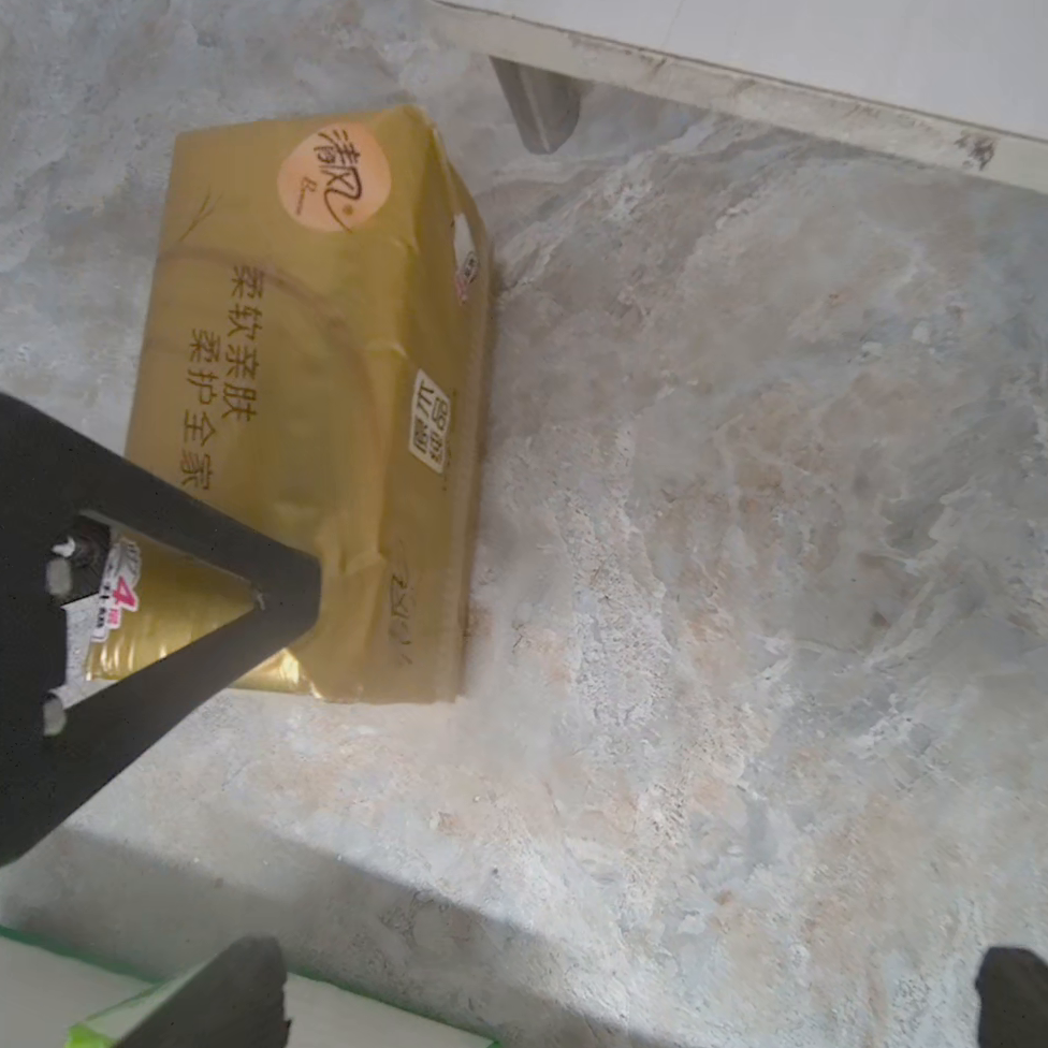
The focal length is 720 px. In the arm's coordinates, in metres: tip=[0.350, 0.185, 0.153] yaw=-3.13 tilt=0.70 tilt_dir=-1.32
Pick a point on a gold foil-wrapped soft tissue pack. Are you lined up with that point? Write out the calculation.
Gold foil-wrapped soft tissue pack: pixel (309, 388)
Spot straight below the gripper: (714, 830)
Error right in the picture ≈ -0.098 m
Error up in the picture ≈ 0.110 m
Picture right, in the arm's axes = (cos(yaw), sin(yaw)) = (cos(-3.13), sin(-3.13)) = (-1.000, -0.012)
Picture up, in the arm's axes = (-sin(yaw), cos(yaw)) = (0.012, -1.000)
Move = error right · picture right + error up · picture up = -0.098 · (-1.000, -0.012) + 0.110 · (0.012, -1.000) = (0.099, -0.109) m
Target = tip + move = (0.350, 0.185) + (0.099, -0.109) = (0.449, 0.076) m
Length of the move = √(0.099² + (-0.109)²) = 0.147 m
Lined up (within 0.02 m)? 0.147 ≥ 0.02, so no
